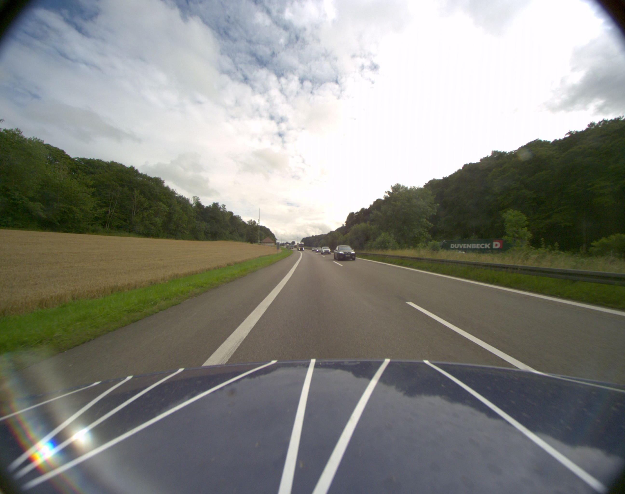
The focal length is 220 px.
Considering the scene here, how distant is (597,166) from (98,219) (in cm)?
13248

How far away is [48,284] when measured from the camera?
1068 cm

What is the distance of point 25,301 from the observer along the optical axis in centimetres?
801

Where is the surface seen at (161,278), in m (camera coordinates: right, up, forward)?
(-10.34, -1.97, 14.87)

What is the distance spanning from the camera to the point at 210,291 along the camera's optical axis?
8790 mm

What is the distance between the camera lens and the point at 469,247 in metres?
42.9

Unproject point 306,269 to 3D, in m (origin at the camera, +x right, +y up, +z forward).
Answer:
(-0.57, -1.51, 16.63)

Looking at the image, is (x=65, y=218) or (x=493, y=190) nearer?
(x=65, y=218)

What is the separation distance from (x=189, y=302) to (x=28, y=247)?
30492 millimetres

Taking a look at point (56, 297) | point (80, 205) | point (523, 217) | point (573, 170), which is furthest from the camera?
point (80, 205)

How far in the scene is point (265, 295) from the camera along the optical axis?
798 centimetres

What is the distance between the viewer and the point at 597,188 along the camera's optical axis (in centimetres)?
4455

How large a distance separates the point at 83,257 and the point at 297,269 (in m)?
20.0

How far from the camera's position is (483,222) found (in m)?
71.5

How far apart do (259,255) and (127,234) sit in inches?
2182

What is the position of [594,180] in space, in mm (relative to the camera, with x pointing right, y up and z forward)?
(58421, 14408, 45762)

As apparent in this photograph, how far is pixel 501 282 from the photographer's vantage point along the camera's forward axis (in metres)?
8.04

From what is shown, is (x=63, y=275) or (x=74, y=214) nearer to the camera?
(x=63, y=275)

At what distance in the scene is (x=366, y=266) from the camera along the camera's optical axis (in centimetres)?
1746

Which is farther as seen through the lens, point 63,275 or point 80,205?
point 80,205

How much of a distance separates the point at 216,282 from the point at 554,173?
244 feet

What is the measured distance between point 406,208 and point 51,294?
3703 cm

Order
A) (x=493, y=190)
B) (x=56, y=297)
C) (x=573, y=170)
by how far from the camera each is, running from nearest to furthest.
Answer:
(x=56, y=297) → (x=573, y=170) → (x=493, y=190)
